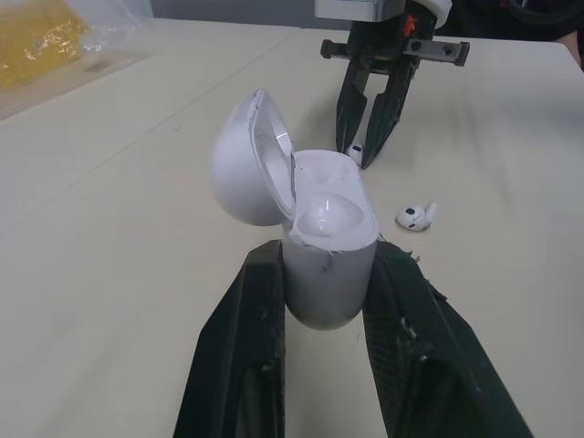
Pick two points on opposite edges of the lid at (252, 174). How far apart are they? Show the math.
True size ~ 3.0 cm
Opposite edges: (250, 95), (254, 225)
Size in the image = sqrt((254 - 250)**2 + (225 - 95)**2) = 130 px
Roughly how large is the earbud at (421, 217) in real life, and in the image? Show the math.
True size ~ 2.4 cm
Opposite edges: (397, 221), (435, 215)
Size in the image = sqrt((435 - 397)**2 + (221 - 215)**2) = 38 px
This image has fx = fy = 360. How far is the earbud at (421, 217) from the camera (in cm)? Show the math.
Distance = focal length * true size / size in the image = 360 * 2.4 / 38 = 22.7 cm
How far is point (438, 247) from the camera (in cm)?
20.7
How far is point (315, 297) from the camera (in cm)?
7.8
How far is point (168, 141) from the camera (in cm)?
31.7
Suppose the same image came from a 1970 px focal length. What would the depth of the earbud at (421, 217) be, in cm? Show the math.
Distance = focal length * true size / size in the image = 1970 * 2.4 / 38 = 124.4 cm
